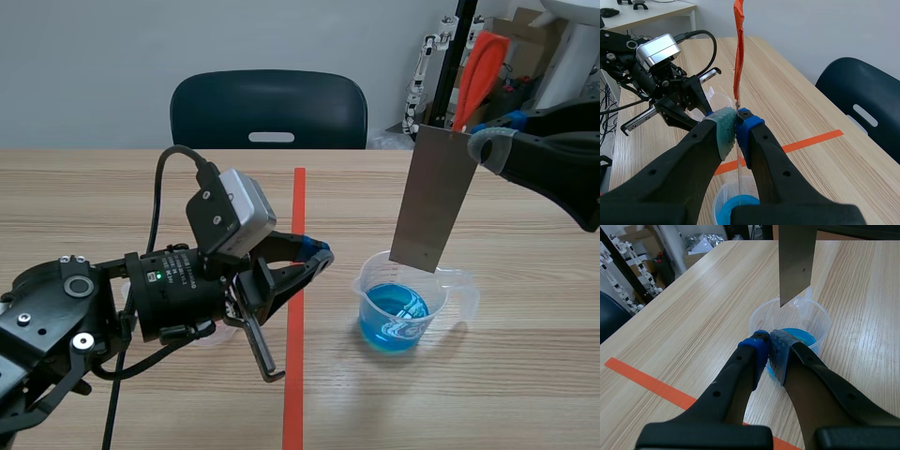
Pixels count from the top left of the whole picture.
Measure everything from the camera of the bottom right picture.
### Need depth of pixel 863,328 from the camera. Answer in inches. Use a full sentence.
The distance between the camera and pixel 863,328 comes out to 11.7in.

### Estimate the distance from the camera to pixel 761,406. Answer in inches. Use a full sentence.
The camera is separated from pixel 761,406 by 9.6in.

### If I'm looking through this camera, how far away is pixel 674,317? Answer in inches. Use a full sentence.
The camera sees pixel 674,317 at a depth of 16.2in.

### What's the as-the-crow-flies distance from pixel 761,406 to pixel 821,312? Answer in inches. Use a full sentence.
A straight line from pixel 761,406 to pixel 821,312 would be 5.6in long.

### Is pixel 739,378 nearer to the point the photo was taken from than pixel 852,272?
Yes.

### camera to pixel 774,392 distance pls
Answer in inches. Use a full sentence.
Pixel 774,392 lies at roughly 10.0in from the camera.

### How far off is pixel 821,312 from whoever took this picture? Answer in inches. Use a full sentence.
The distance between the camera and pixel 821,312 comes out to 8.7in.

